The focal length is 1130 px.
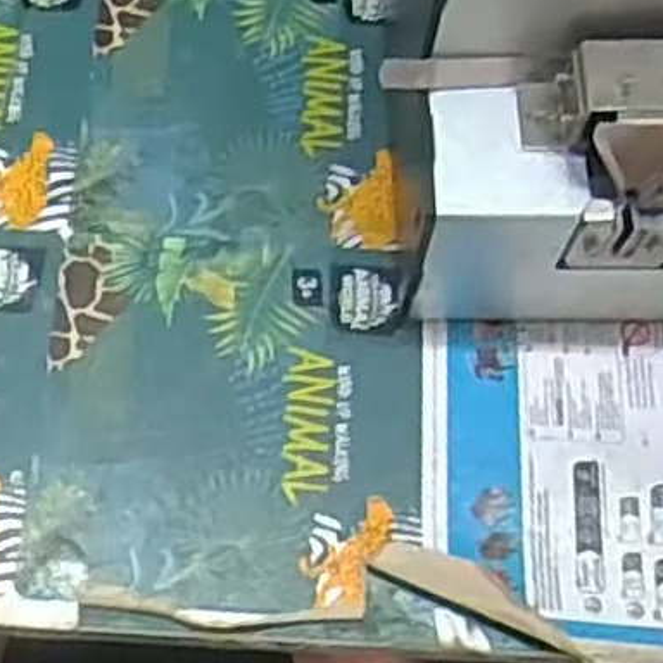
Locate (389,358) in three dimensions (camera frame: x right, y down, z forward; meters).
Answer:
(0.021, 0.010, 0.429)

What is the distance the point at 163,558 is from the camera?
0.390 metres

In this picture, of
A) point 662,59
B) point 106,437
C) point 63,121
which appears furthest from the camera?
point 63,121

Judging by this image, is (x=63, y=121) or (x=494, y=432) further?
(x=63, y=121)

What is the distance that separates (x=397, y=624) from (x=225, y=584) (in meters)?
0.060

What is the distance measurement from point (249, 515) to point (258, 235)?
0.374ft

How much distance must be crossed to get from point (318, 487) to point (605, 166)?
14.5 cm

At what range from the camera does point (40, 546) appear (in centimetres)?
38.8

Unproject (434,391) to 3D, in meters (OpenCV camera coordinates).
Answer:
(0.037, 0.022, 0.424)

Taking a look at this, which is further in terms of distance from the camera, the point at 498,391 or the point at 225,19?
the point at 225,19

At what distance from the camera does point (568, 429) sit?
422 millimetres

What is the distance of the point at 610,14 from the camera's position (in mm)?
373

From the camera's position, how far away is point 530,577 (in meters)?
0.397

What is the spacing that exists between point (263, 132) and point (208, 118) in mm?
24

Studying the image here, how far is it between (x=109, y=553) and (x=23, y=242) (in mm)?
132

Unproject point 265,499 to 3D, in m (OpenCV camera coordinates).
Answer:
(-0.024, 0.060, 0.401)

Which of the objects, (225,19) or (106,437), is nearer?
(106,437)

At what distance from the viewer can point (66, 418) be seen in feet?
1.340

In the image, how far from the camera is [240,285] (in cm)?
43.6

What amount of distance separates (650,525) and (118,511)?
0.187m

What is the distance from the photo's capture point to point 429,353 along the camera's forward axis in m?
0.432

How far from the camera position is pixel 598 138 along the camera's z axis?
1.192ft

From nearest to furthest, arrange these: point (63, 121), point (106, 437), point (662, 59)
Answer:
point (662, 59) → point (106, 437) → point (63, 121)
